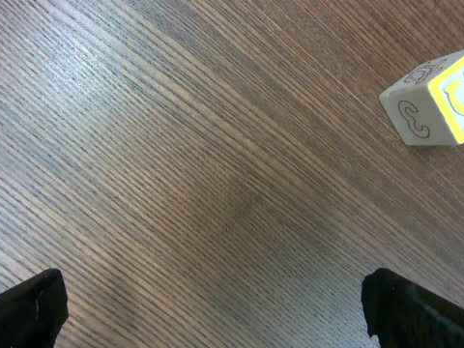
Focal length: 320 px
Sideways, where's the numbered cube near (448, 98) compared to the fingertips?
Right 93 mm
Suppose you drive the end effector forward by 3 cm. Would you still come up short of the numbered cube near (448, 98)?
Yep
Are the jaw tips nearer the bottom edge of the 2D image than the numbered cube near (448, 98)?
Yep
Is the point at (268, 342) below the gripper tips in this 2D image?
Yep
